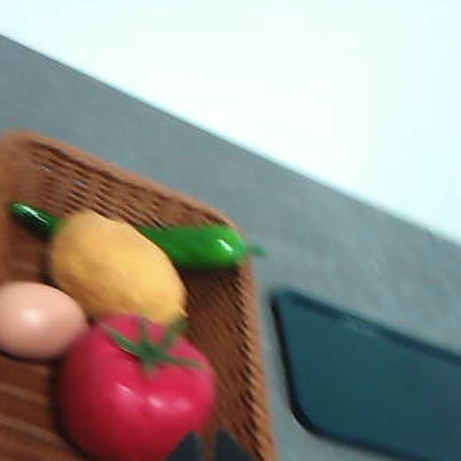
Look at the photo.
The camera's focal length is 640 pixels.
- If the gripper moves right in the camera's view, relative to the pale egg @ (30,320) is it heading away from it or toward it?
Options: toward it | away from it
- away from it
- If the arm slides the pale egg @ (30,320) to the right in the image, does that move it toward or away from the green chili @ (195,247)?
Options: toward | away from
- toward
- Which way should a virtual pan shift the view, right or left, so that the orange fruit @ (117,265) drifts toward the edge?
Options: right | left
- right
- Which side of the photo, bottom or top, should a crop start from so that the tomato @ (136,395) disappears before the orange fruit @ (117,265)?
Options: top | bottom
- bottom
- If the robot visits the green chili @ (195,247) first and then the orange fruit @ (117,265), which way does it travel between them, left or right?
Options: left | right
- left
